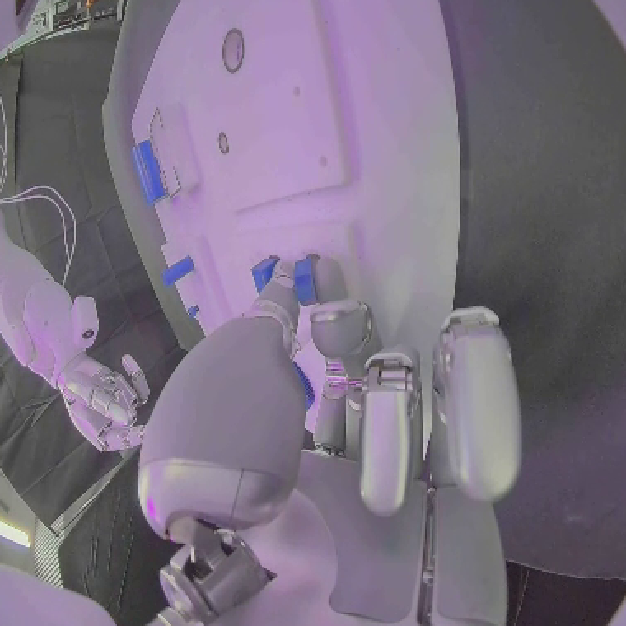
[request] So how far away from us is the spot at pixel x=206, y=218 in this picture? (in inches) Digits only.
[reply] 7.9
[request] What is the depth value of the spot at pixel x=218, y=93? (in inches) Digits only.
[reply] 4.8
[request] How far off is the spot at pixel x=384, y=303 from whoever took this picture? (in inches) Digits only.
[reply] 4.8
